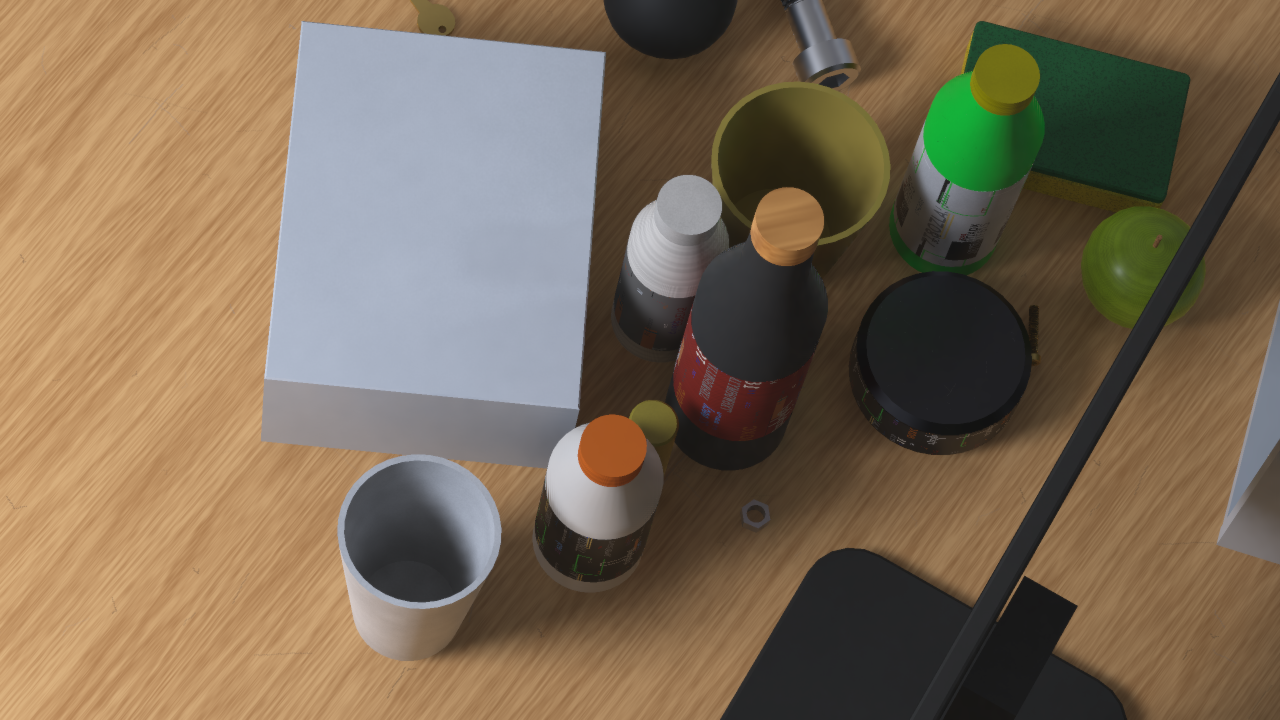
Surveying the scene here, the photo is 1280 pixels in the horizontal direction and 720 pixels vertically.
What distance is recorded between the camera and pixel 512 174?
2022 millimetres

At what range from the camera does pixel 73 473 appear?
6.663 ft

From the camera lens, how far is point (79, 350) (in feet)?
6.740

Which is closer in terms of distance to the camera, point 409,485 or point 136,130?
point 409,485

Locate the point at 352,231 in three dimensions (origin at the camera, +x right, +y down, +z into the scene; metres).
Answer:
(-0.134, -0.060, 2.003)

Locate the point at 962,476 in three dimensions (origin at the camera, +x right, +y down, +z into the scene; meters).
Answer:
(0.155, 0.056, 2.076)

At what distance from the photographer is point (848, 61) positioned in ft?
6.958

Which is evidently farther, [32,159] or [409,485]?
[32,159]

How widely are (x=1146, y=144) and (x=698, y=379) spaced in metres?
0.284

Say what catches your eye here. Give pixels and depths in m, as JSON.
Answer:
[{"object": "sponge", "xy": [1097, 120], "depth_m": 2.123}]

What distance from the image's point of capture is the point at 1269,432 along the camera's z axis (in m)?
2.091

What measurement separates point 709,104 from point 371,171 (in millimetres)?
205

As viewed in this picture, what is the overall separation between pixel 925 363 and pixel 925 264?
2.65 inches

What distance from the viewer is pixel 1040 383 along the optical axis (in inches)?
82.62

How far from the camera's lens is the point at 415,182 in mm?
2015

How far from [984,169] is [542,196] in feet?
0.679

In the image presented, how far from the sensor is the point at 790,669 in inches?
79.52
